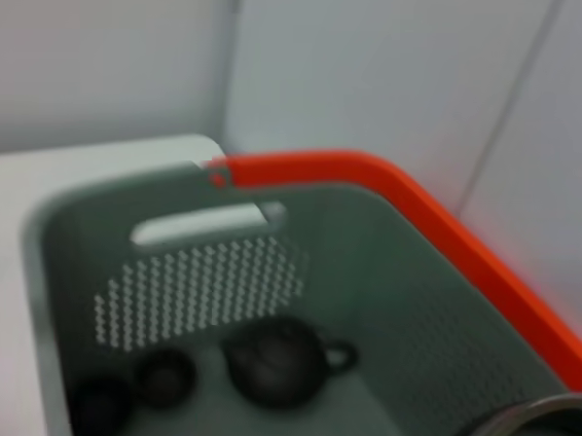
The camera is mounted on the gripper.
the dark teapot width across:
7.3 cm
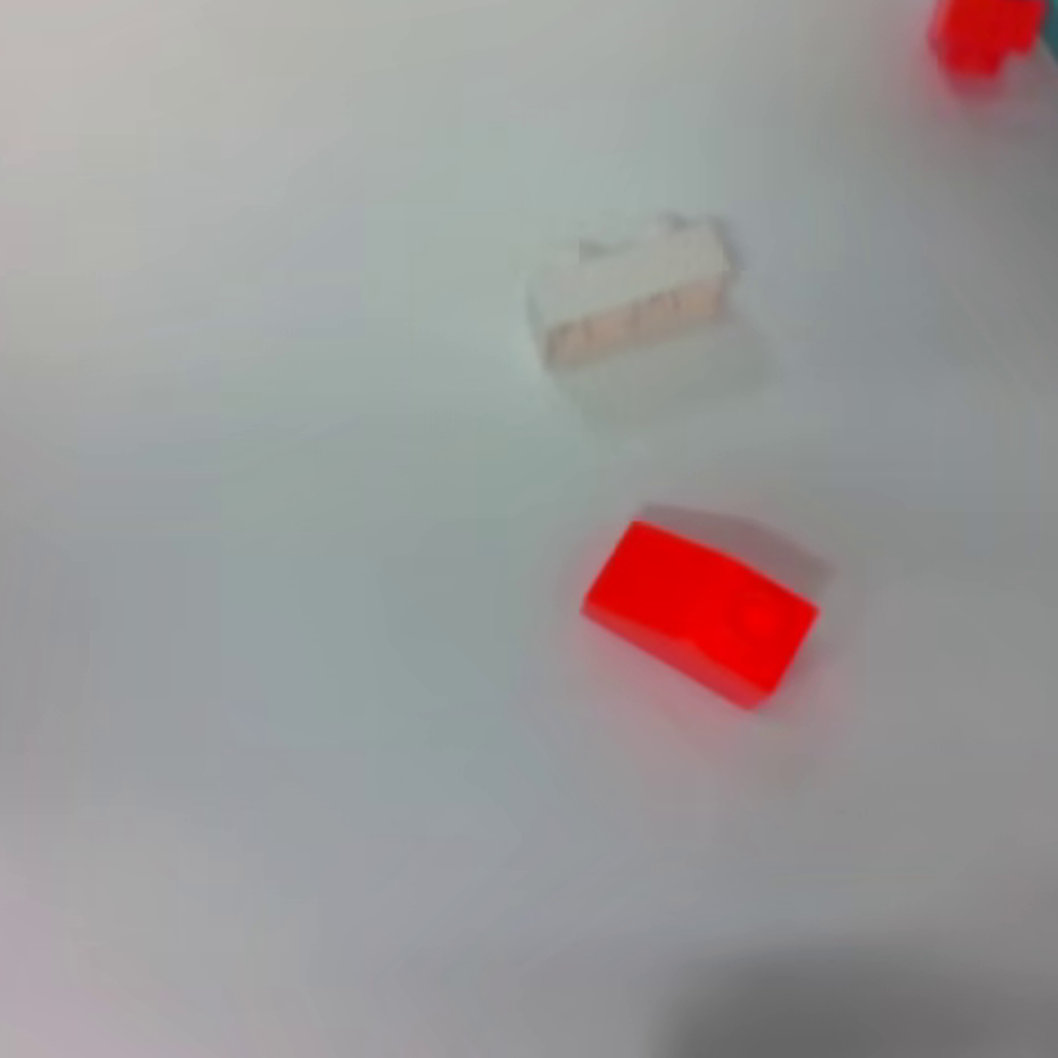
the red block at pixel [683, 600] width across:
1.9 cm
